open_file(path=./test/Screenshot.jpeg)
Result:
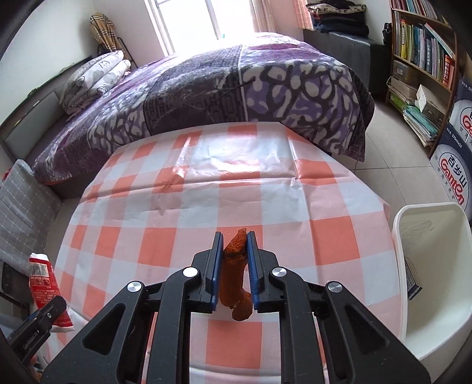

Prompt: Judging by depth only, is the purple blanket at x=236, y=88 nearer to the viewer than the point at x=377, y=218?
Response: Nope.

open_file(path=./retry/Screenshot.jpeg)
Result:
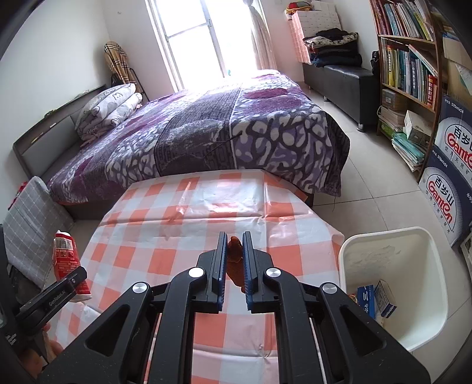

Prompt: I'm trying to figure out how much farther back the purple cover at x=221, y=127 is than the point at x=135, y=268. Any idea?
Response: The gap is 18.0 centimeters.

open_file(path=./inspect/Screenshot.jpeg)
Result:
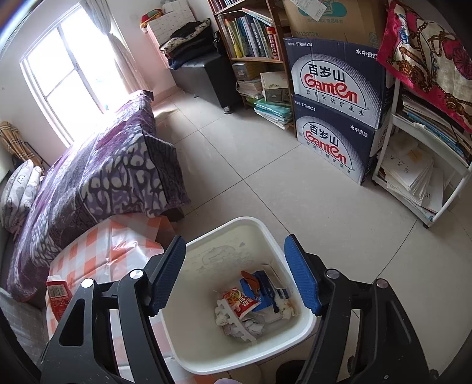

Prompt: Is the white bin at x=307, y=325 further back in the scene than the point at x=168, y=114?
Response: Nope.

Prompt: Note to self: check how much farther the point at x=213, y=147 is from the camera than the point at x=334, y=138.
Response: Roughly 38.9 centimeters.

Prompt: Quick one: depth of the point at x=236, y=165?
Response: That's 79.4 centimeters.

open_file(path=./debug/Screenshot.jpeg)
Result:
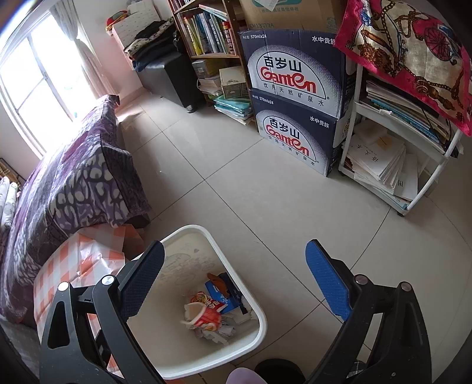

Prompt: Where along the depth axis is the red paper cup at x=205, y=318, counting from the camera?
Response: I'd estimate 36.2 centimeters.

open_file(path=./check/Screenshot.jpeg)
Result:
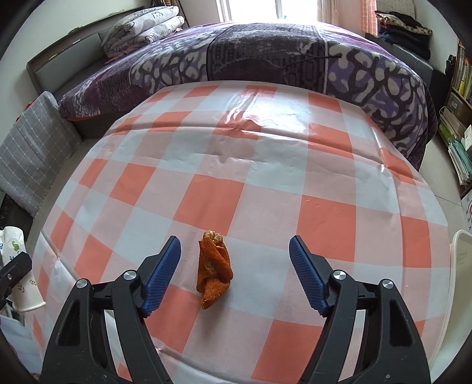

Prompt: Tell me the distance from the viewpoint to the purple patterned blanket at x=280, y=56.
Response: Depth: 28.2 centimeters.

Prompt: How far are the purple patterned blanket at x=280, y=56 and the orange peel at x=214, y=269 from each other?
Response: approx 37.9 centimeters

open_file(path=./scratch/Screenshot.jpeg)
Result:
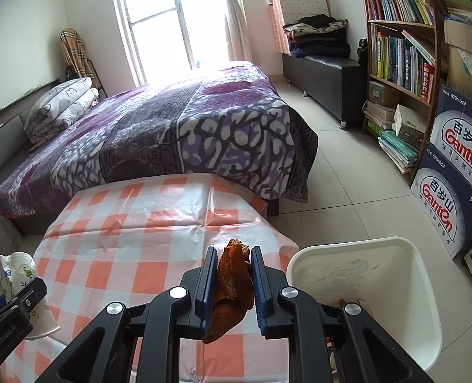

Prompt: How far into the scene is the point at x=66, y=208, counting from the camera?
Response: I'd say 46.6 centimeters.

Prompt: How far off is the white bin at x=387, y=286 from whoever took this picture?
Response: Maybe 28.3 centimeters.

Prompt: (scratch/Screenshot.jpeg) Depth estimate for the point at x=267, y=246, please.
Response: It's about 29.4 centimeters away.

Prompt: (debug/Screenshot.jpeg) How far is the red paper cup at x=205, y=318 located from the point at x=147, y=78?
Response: 182.1 centimeters or so.

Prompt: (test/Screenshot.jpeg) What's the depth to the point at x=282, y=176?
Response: Maybe 24.8 centimeters.

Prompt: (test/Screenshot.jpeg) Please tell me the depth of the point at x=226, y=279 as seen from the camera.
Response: The point at x=226, y=279 sits about 10.7 centimeters away.

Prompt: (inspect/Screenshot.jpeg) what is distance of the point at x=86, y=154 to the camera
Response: Close to 61.8 centimeters.

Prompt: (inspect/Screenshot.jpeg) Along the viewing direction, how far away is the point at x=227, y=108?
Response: That's 111.8 centimeters.

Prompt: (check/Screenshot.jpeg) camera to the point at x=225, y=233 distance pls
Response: It's roughly 15.3 centimeters from the lens.

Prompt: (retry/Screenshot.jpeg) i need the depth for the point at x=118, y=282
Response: 28.8 centimeters or so.

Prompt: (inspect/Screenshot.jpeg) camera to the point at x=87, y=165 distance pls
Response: It's roughly 52.1 centimeters from the lens.

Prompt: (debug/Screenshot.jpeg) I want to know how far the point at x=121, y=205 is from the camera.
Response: 45.6 centimeters, roughly.

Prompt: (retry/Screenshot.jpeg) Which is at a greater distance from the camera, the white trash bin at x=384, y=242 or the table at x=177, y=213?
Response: It would be the table.

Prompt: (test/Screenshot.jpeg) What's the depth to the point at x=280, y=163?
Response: It's about 26.4 centimeters away.

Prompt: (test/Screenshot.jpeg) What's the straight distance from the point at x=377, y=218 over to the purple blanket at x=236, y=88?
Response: My estimate is 36.0 centimeters.

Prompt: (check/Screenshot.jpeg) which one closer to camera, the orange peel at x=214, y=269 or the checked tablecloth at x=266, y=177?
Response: It looks like the orange peel is nearer.

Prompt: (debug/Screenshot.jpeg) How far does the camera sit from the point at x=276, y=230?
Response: Close to 53.0 centimeters.

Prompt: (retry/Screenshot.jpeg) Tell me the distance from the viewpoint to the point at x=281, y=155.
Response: Depth: 46.5 centimeters.

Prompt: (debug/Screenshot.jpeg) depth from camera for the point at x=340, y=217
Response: About 49.6 centimeters.

